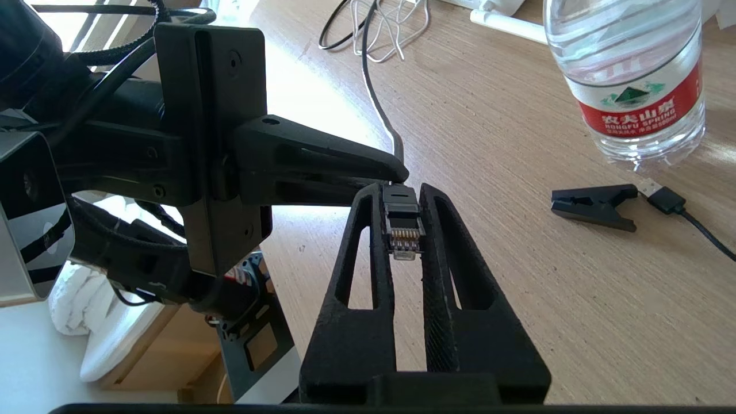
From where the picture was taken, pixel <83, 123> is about 166 millimeters away.
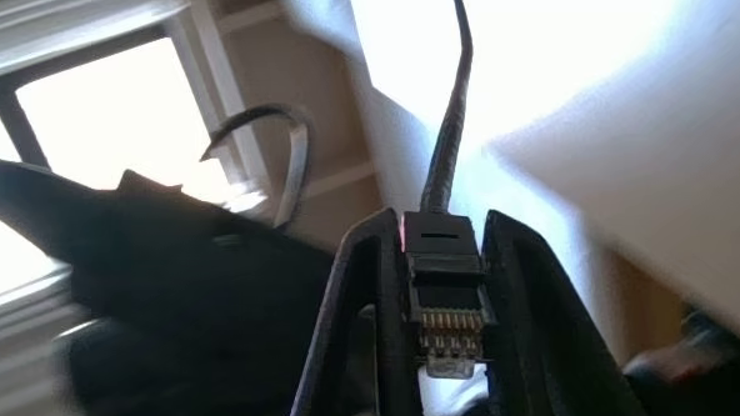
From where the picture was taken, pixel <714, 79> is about 463 millimeters away.
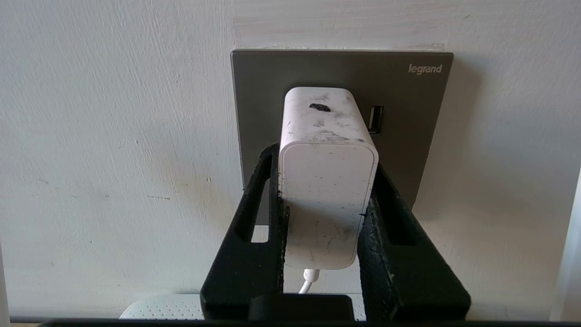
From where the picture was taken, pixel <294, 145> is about 88 millimeters away.
